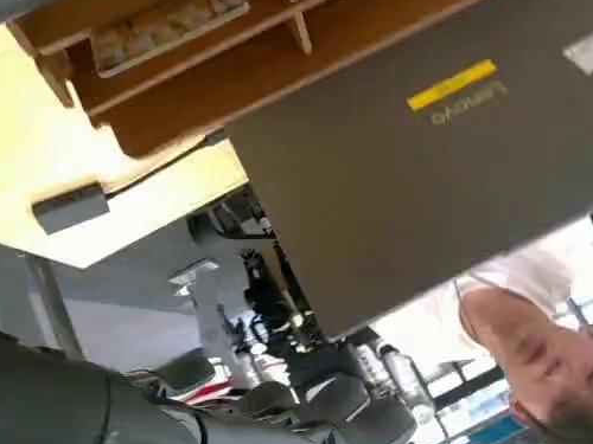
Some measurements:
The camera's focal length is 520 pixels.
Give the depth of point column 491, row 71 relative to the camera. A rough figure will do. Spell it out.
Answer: Forty-one centimetres.
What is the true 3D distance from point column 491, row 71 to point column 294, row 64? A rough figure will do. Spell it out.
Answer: Twenty-four centimetres.
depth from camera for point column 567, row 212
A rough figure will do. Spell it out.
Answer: Thirty-four centimetres.
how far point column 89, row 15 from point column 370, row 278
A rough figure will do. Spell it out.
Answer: Twenty-three centimetres.
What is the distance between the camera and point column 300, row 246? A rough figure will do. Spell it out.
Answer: Thirty-seven centimetres.
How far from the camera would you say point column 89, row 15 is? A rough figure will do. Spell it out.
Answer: Nineteen centimetres.
